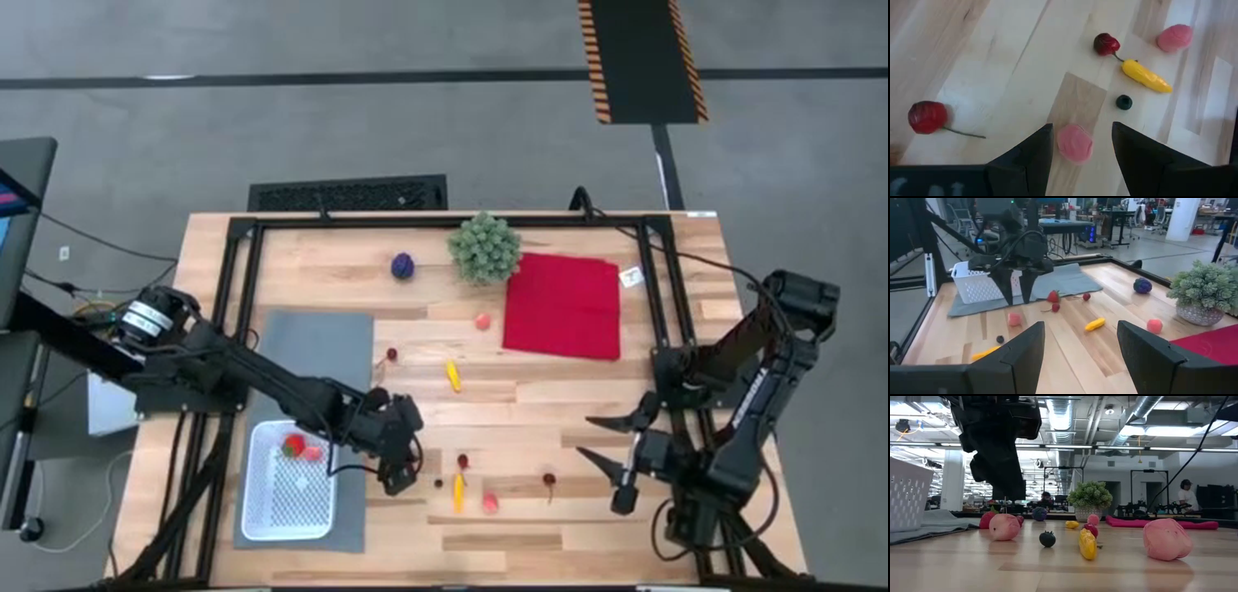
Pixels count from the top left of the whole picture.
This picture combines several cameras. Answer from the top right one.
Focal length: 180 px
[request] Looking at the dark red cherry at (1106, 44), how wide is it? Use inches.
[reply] Something like 1.0 inches.
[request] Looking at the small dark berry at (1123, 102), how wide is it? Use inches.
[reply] Something like 0.6 inches.
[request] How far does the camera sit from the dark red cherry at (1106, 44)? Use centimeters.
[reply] The camera is 16.7 centimeters from the dark red cherry at (1106, 44).
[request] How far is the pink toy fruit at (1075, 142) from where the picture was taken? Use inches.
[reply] The camera is 5.9 inches from the pink toy fruit at (1075, 142).
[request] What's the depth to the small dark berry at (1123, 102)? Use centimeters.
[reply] Somewhere near 17.7 centimeters.
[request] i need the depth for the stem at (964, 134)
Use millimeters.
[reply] 138 millimeters, roughly.
